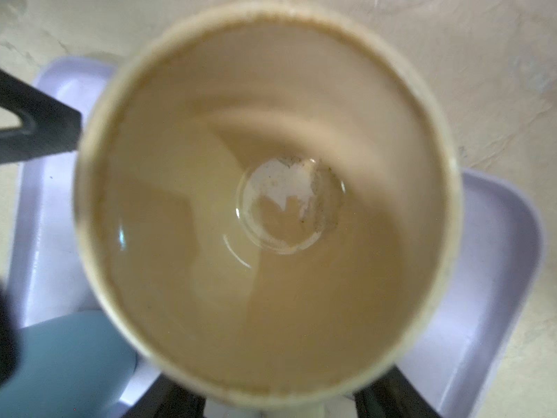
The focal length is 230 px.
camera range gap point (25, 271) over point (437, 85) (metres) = 0.051
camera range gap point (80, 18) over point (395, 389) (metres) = 0.094
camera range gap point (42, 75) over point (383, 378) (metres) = 0.096
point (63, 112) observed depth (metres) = 0.085
